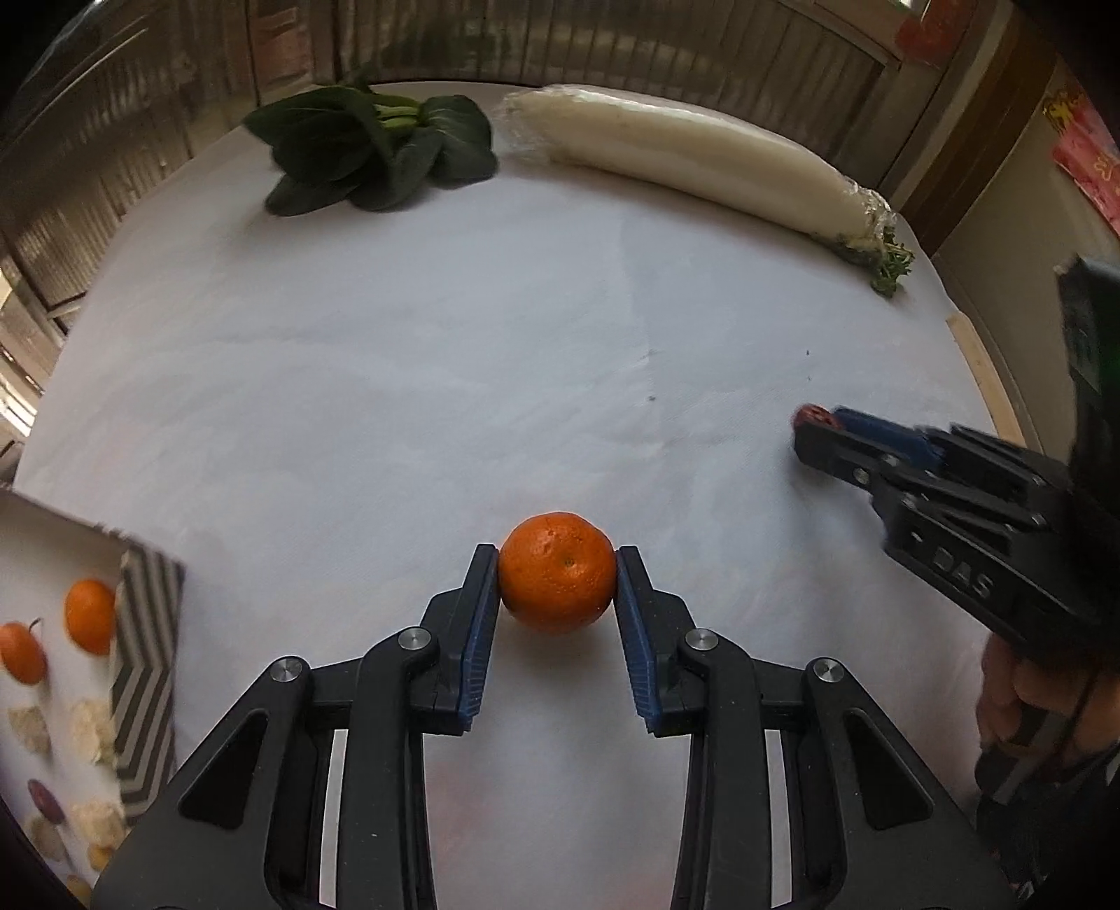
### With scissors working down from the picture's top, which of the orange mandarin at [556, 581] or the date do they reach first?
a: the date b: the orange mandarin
a

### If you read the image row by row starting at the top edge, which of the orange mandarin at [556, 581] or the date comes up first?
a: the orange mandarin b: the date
b

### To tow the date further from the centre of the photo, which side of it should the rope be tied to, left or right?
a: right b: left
a

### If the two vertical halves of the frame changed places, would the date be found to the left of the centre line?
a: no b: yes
b

